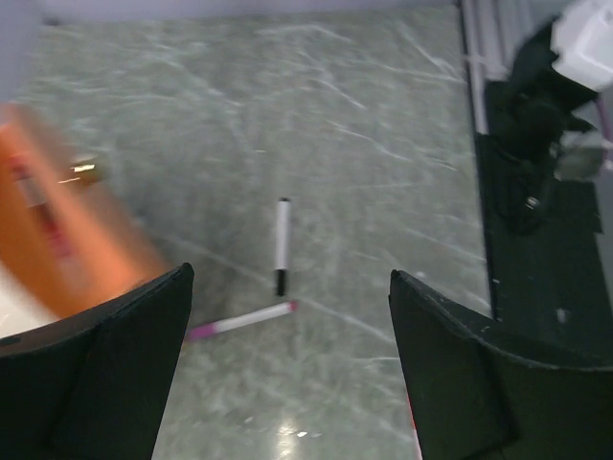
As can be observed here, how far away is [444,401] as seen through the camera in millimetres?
91

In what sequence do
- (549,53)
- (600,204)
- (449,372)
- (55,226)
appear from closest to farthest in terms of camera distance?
(449,372)
(55,226)
(549,53)
(600,204)

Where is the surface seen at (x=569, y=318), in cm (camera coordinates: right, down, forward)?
(27.8, 9.1, 39.0)

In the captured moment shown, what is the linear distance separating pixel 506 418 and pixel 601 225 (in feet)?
1.55

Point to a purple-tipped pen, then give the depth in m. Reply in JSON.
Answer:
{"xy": [239, 319], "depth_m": 0.426}

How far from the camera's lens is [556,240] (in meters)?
0.42

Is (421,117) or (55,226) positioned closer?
(55,226)

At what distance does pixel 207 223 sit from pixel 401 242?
243mm

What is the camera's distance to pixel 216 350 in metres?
0.42

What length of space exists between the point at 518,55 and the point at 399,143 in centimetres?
16.0

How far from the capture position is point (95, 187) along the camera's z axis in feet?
0.89

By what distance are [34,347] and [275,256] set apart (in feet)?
1.26

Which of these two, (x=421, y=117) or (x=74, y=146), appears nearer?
(x=421, y=117)

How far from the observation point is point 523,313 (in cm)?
39.9

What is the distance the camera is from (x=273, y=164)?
0.50 meters

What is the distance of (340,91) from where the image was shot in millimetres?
532

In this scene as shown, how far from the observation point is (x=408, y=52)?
545 mm

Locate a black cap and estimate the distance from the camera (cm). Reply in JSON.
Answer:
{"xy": [281, 283], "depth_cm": 43.7}

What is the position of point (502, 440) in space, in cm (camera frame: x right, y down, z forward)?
(3.6, 3.8, 6.8)
